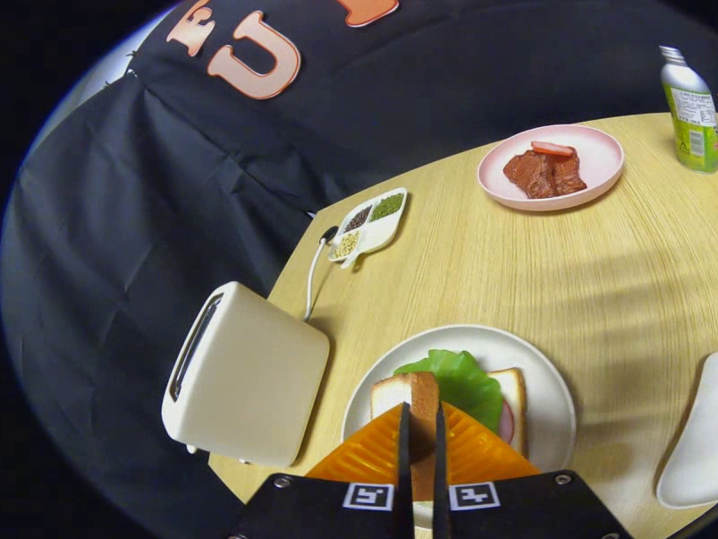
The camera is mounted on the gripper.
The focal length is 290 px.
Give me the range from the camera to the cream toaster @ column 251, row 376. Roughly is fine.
0.27 m

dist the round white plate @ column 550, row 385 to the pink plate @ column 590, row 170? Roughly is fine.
0.30 m

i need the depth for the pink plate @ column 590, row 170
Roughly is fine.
0.26 m

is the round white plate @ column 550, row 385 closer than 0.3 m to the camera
Yes

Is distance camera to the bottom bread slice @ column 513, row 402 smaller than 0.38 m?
Yes

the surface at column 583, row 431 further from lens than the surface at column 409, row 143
No

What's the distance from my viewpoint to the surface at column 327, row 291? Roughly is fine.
0.49 m

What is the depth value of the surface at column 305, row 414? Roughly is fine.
0.30 m

